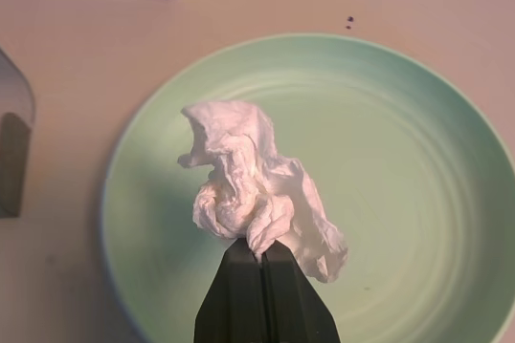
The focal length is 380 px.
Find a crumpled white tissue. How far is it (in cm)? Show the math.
Position in the image: (253, 192)
Edges: (207, 230), (300, 165)
Apparent size = sqrt((300 - 207)^2 + (230 - 165)^2) = 113 px
True size ≈ 3.7 cm
Distance = focal length * true size / apparent size = 380 * 3.7 / 113 = 12.4 cm
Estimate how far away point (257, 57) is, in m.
0.21
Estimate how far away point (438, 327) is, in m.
0.17
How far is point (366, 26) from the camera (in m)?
0.25
